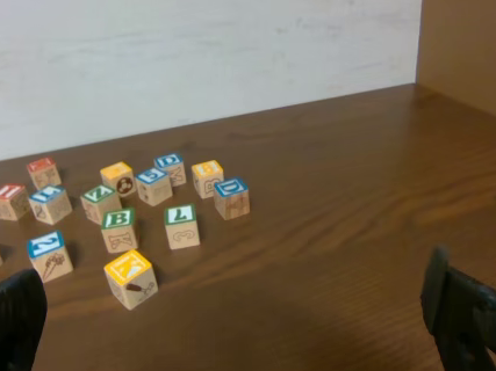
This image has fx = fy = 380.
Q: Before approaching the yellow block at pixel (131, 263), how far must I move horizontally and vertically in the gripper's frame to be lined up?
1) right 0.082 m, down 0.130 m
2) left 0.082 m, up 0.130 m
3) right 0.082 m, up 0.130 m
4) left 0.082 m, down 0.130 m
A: 4) left 0.082 m, down 0.130 m
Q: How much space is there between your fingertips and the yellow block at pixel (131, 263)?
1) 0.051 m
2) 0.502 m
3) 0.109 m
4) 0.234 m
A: 4) 0.234 m
